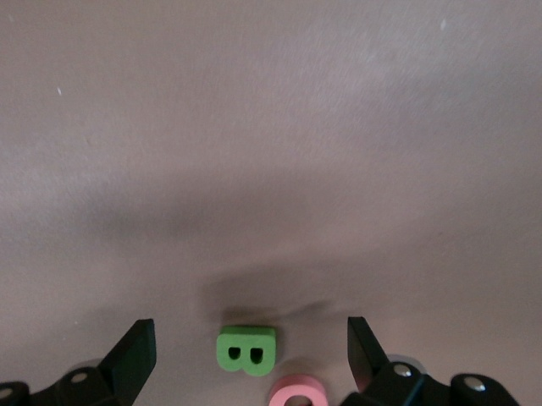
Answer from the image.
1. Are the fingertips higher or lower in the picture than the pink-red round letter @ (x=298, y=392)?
higher
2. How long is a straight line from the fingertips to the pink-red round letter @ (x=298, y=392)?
about 51mm
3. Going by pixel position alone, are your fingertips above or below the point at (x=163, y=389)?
above
